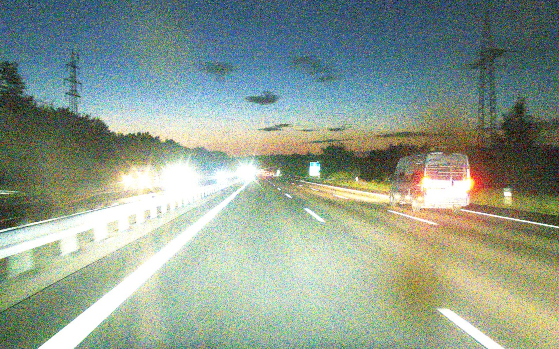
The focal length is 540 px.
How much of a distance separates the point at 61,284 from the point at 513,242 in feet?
33.7

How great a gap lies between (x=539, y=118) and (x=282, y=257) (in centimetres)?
5703

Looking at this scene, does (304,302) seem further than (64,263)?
No

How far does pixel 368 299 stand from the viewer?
672cm

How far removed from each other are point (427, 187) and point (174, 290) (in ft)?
55.3

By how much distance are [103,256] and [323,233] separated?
241 inches

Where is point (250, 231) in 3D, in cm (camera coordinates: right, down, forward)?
(-77, 143, 1408)

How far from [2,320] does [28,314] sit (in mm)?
292

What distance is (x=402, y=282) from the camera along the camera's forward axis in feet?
25.6

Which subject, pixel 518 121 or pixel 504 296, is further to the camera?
pixel 518 121

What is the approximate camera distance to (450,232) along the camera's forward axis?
1513cm

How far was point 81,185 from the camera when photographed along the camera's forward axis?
224 ft

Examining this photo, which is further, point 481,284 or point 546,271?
point 546,271

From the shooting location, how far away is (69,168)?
7639 cm

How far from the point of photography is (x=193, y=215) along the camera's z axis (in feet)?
62.7

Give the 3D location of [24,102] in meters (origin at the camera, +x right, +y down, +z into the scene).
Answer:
(-29.74, -7.98, 62.29)

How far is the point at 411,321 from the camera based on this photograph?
5693mm

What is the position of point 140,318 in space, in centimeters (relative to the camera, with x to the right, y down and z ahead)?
(-148, 146, 570)

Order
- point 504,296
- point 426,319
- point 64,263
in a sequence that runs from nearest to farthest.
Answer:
point 426,319 → point 504,296 → point 64,263

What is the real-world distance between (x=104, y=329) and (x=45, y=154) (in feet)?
219

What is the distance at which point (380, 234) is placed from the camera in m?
14.2

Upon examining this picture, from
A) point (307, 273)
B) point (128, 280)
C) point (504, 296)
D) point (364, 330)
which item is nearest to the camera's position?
point (364, 330)

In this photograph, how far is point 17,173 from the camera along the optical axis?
2337 inches
